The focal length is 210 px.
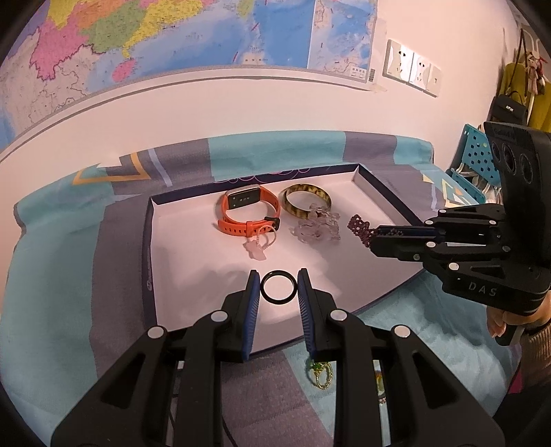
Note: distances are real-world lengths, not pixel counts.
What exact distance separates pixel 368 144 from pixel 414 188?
5.45 inches

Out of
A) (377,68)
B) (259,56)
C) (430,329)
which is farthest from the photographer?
(377,68)

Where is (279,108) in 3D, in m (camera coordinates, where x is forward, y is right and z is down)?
(0.307, 0.003, -0.184)

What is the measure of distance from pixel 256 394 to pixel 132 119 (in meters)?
0.351

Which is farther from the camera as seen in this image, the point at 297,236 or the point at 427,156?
the point at 427,156

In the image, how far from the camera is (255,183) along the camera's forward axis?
0.256 metres

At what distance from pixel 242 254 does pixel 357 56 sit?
0.383 metres

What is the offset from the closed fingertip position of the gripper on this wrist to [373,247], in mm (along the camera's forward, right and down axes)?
(22, 75, -15)

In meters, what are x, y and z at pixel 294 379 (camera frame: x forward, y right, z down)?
(0.125, 0.013, 0.116)

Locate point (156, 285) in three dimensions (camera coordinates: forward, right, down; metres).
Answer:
(0.160, -0.107, 0.057)

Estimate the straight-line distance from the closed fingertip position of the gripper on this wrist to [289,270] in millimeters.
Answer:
65

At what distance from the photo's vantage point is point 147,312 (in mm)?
122

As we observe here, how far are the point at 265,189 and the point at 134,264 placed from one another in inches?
6.66

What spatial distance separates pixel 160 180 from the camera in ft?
0.954

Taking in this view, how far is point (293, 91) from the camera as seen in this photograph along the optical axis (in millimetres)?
295

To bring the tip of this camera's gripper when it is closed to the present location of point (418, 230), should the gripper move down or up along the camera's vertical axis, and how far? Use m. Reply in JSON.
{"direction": "up", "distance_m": 0.029}

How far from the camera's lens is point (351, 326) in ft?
0.231

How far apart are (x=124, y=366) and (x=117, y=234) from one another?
0.207 meters

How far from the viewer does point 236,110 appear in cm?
28.4

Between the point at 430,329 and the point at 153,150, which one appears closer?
the point at 430,329

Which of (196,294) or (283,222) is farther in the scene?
(283,222)

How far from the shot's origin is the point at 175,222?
0.725 feet

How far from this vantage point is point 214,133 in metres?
0.295

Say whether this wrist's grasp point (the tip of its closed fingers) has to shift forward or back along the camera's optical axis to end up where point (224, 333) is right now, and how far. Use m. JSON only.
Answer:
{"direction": "back", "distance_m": 0.058}

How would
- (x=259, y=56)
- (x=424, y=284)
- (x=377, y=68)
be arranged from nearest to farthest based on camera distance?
(x=424, y=284) → (x=259, y=56) → (x=377, y=68)

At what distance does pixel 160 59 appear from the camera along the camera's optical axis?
0.611ft

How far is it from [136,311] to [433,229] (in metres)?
0.254
